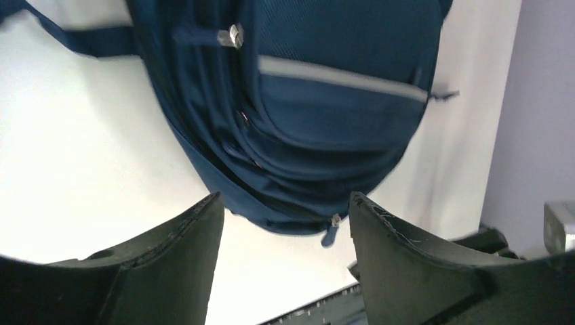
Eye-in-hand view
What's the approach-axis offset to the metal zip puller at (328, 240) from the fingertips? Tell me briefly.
Around 5cm forward.
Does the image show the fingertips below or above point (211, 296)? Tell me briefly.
In the image, the fingertips are above point (211, 296).
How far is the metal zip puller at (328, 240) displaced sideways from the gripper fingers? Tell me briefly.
4cm to the right, more or less.
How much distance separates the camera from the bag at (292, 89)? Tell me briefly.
It's roughly 20cm from the lens.
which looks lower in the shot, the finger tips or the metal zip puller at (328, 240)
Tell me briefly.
The metal zip puller at (328, 240) is lower in the shot.
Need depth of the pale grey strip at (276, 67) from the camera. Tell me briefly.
I'd estimate 19cm.
